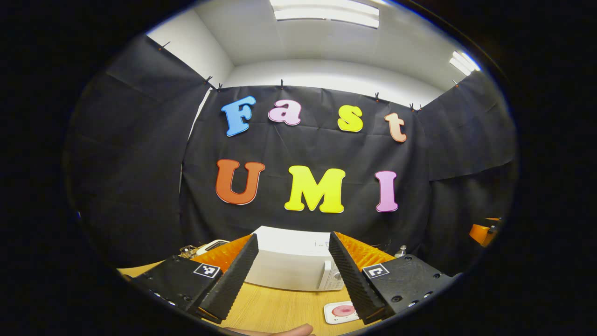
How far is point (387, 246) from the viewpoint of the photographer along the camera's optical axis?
75.3cm

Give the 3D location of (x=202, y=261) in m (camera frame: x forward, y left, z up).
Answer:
(0.073, 0.069, -0.075)

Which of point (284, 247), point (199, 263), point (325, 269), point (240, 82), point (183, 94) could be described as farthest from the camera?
point (240, 82)

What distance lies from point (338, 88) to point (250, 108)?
29.07 inches

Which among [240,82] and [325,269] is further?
[240,82]

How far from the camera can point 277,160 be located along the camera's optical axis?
0.90 meters

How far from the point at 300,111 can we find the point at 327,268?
1026 millimetres

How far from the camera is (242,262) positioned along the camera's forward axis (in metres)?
0.09

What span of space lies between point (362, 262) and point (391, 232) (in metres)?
1.00

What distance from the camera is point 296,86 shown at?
1.02 meters

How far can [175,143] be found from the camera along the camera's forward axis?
2.463 feet

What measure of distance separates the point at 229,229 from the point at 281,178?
48.7 cm

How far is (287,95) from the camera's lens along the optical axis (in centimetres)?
100.4

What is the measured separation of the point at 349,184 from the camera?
2.838 ft

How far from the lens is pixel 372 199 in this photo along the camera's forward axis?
82.0 centimetres

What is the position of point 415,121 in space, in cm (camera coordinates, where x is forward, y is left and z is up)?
(96.2, -106.9, 50.7)

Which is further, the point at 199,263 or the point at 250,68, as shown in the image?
the point at 250,68

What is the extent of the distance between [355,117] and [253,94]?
80.7 centimetres

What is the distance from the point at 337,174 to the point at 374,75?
132.2cm

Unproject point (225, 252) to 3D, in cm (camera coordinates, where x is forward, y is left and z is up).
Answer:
(9.5, 5.9, -7.7)

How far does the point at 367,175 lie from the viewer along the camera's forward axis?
0.87 meters

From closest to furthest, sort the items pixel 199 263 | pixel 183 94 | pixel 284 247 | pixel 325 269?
1. pixel 199 263
2. pixel 325 269
3. pixel 284 247
4. pixel 183 94
